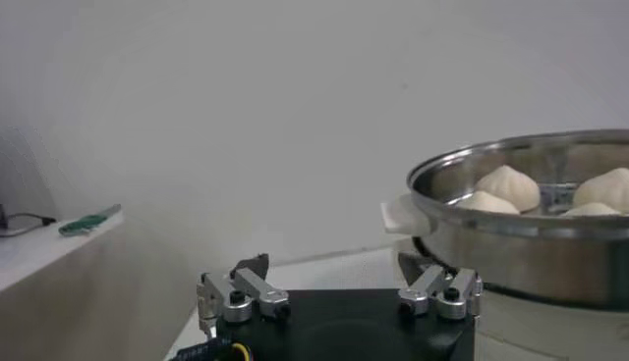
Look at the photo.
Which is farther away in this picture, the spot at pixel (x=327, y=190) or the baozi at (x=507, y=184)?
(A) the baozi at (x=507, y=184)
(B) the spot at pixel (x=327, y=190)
B

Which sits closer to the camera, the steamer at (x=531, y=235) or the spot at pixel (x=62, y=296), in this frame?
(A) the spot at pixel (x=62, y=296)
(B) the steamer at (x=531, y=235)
B

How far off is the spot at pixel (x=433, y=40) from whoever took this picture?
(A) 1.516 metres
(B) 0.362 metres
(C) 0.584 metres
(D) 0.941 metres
C

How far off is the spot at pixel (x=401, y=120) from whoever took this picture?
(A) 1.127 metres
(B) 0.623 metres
B

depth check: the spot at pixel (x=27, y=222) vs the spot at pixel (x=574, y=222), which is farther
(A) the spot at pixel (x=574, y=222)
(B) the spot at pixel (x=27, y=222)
B

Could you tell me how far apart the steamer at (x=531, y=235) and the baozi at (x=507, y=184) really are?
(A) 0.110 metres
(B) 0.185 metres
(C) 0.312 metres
B

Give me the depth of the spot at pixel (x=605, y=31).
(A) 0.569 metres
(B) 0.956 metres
A

